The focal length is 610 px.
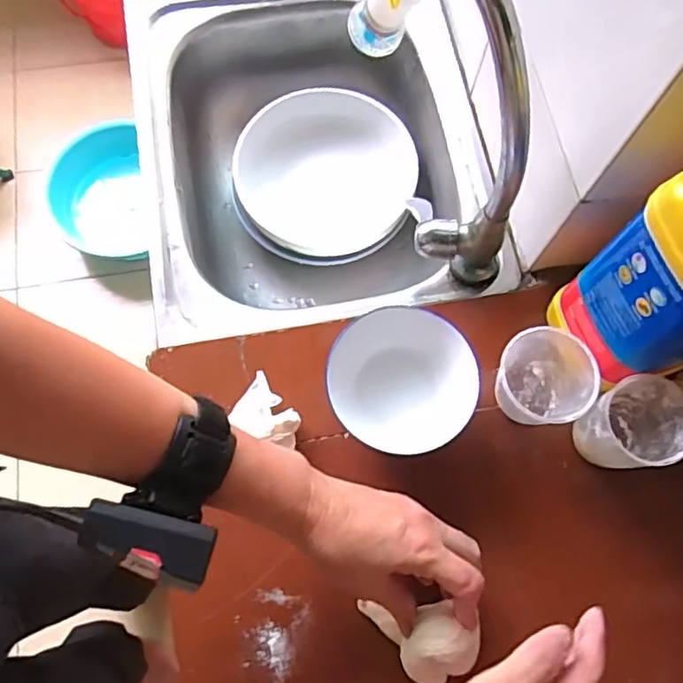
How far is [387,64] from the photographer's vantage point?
0.690 meters

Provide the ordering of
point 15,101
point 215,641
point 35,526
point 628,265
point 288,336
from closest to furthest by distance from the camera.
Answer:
point 628,265
point 215,641
point 288,336
point 35,526
point 15,101

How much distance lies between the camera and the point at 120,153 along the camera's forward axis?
4.548 ft

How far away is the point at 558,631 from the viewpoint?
352 millimetres

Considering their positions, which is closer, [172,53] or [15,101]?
[172,53]

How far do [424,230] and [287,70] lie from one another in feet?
1.050

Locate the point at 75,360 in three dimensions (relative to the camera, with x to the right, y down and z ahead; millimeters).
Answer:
(-132, 9, 303)

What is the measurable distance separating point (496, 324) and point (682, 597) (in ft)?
0.977

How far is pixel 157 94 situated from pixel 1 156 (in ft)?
3.933

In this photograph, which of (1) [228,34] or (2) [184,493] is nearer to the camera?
(2) [184,493]

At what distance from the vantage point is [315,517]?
369 millimetres

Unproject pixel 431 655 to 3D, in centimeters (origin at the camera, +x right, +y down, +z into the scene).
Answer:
(5.7, 20.1, 39.1)

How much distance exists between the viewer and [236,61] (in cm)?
68.3

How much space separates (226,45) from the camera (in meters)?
0.671

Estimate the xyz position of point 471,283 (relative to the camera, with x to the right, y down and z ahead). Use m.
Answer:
(0.117, -0.052, 0.551)

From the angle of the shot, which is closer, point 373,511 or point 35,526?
point 373,511

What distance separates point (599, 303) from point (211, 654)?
36.7 cm

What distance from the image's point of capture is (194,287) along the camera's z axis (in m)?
0.541

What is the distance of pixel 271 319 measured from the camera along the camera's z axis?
537mm

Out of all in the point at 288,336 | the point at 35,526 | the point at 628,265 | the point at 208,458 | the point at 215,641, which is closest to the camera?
the point at 208,458

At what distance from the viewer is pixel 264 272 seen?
68.1 centimetres

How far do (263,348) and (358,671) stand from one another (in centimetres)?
25.1

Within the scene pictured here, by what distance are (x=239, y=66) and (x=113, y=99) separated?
1.035 meters
